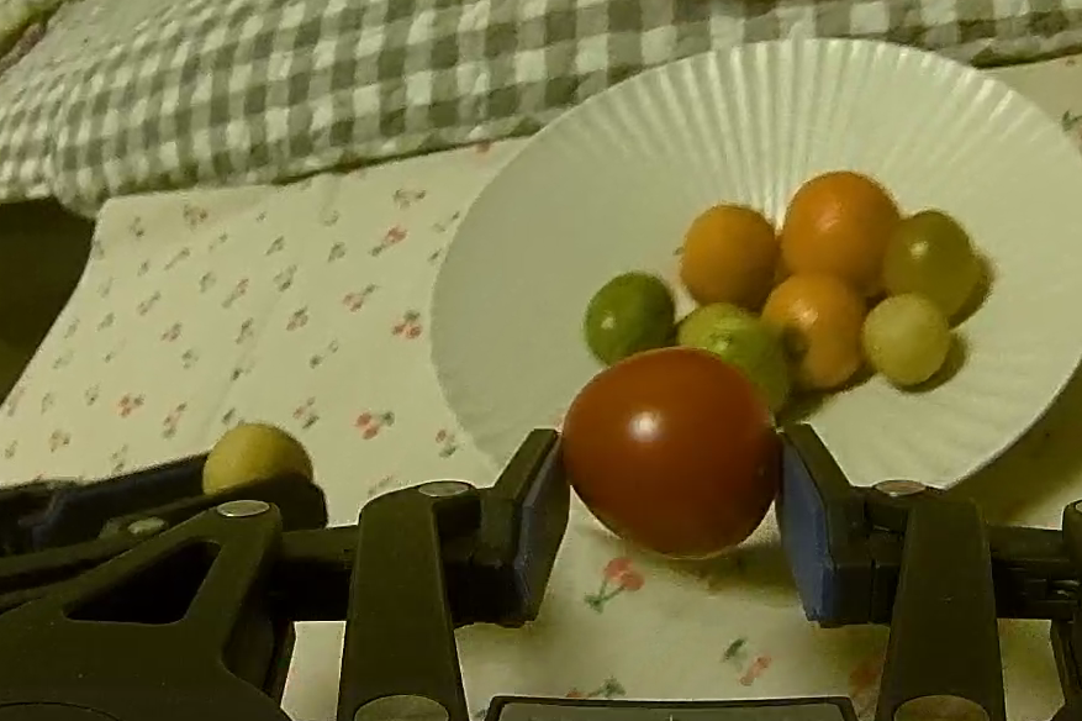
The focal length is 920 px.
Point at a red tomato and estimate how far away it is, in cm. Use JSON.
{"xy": [669, 441], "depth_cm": 12.7}
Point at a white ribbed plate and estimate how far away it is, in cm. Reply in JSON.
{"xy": [600, 195], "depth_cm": 34.1}
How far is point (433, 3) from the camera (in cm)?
45.4
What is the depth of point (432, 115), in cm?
43.9
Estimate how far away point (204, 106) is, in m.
0.49
